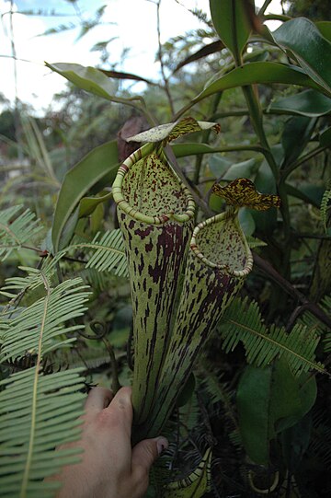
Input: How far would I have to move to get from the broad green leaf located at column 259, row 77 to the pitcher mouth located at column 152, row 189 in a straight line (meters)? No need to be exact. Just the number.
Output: 0.21
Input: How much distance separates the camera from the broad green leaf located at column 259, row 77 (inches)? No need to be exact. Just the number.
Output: 30
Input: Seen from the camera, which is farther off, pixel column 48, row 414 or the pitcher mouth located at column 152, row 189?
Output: pitcher mouth located at column 152, row 189
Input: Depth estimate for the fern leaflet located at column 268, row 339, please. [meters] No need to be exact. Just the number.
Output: 0.76
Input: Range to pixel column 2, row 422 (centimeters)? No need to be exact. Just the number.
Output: 51
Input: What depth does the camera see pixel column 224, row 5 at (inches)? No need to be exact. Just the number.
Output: 29
